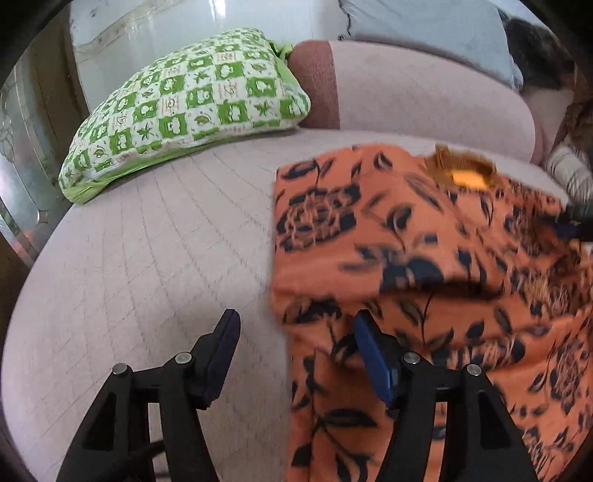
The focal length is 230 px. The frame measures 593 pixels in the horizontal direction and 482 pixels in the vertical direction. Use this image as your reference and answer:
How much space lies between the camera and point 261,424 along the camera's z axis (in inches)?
4.06

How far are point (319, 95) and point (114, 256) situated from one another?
50.0cm

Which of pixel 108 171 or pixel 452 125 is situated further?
pixel 452 125

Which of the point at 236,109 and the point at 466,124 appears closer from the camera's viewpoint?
the point at 236,109

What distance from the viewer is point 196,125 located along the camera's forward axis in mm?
305

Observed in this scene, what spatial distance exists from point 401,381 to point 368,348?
0.024m

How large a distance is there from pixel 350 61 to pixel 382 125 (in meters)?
0.187

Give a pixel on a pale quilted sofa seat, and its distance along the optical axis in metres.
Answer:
[155, 252], 0.205 metres

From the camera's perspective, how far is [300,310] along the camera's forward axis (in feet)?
0.442

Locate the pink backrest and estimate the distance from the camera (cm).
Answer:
[426,92], 37.7 cm

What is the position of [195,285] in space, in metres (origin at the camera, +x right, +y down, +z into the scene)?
(-0.083, 0.028, 0.175)

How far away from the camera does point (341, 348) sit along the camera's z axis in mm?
117

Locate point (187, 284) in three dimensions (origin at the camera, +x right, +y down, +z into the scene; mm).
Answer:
(-91, 28, 176)

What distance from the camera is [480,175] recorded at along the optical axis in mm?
248

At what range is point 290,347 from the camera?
13.4cm

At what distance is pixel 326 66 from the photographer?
402mm

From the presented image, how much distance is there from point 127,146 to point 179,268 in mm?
279

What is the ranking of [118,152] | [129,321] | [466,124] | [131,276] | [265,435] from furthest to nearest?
[466,124]
[118,152]
[131,276]
[129,321]
[265,435]

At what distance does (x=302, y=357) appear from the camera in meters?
0.122
